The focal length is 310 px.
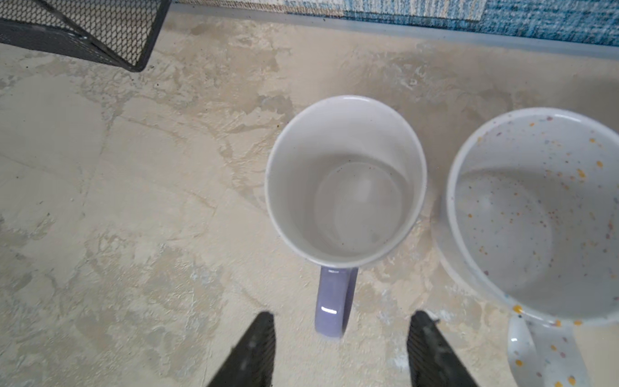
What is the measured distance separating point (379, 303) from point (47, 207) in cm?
31.4

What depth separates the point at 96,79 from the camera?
34.2 centimetres

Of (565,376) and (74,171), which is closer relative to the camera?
(565,376)

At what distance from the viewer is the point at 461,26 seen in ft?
0.88

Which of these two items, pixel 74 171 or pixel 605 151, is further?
pixel 74 171

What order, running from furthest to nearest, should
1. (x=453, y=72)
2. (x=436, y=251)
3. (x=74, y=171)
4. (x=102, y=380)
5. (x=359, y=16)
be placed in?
(x=74, y=171) > (x=359, y=16) > (x=102, y=380) > (x=453, y=72) > (x=436, y=251)

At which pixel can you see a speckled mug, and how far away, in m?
(558,210), 0.183 m

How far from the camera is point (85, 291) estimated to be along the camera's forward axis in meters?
0.29

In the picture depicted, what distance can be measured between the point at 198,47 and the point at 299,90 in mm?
126

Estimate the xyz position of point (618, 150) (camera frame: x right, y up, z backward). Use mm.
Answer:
(138, 18, -122)

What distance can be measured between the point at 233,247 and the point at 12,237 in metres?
0.22

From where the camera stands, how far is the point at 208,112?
29.7 cm

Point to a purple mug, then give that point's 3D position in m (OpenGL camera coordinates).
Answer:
[345,181], at (0.030, 0.010, -0.248)

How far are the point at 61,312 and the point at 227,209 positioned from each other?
0.514ft

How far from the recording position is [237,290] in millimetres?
254

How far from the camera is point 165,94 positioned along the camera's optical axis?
315 mm

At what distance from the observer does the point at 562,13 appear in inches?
8.87

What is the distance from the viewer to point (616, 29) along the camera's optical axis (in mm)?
222

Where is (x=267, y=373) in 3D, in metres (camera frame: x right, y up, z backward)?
(-0.011, -0.047, -0.094)
